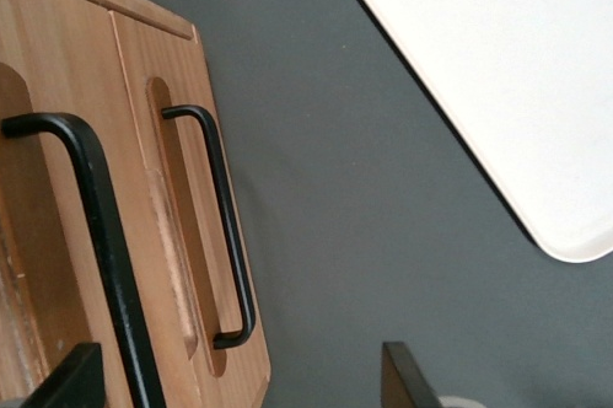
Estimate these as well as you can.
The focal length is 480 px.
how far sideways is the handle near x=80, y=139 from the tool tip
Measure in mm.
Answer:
56mm to the left
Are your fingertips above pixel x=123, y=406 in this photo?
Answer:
yes
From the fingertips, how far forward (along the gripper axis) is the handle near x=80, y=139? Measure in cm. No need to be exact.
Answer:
roughly 2cm
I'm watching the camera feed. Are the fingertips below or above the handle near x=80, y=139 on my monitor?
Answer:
below
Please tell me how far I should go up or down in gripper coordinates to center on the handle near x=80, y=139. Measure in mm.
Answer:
69mm up
